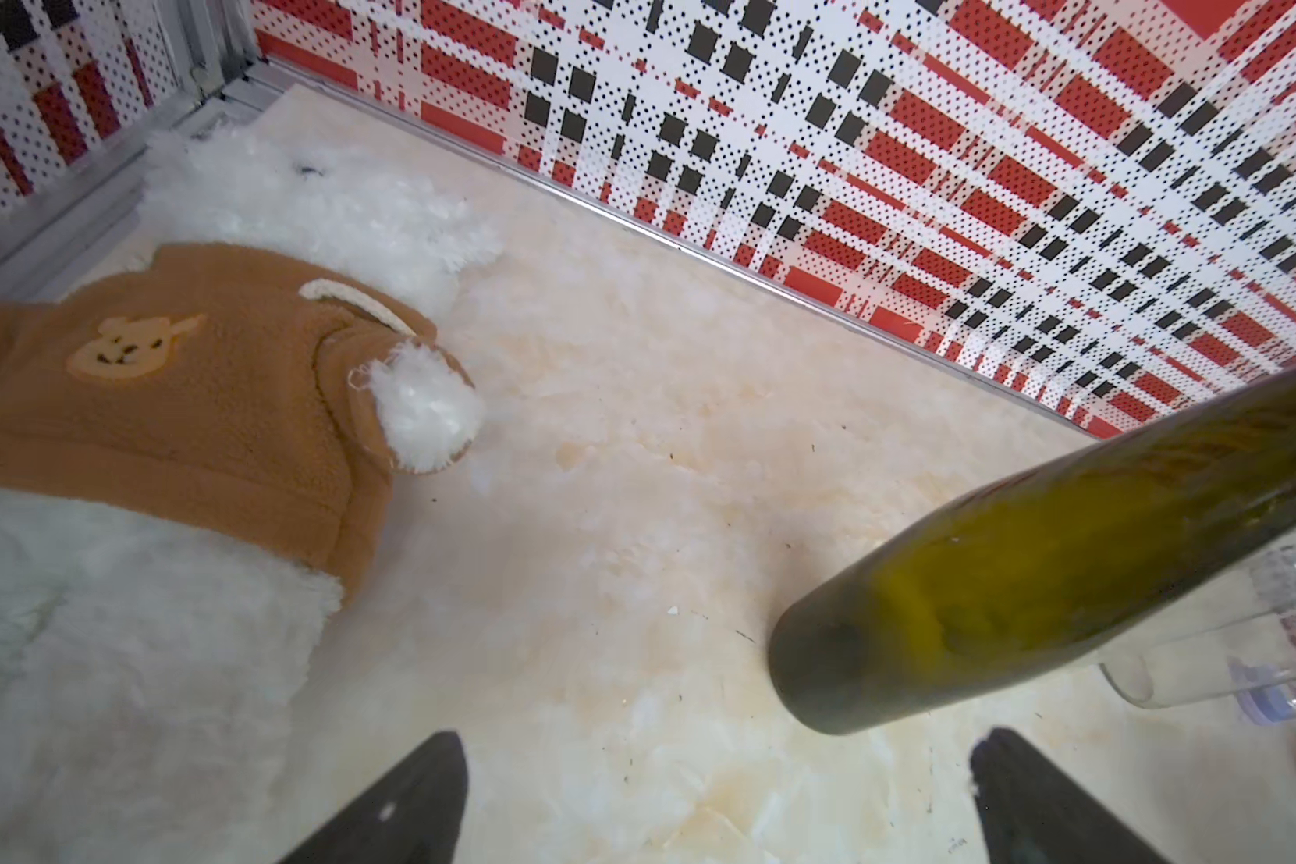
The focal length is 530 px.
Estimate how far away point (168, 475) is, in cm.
16.2
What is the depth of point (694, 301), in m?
0.460
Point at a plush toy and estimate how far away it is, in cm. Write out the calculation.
Position in the image: (165, 388)
Endpoints: (228, 133), (228, 843)
Span in the image = 843 - 133 = 710 px
Actual span ≈ 24.0 cm
Distance = focal length · actual span / span in the image = 530 · 24.0 / 710 = 17.9 cm
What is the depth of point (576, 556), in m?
0.298
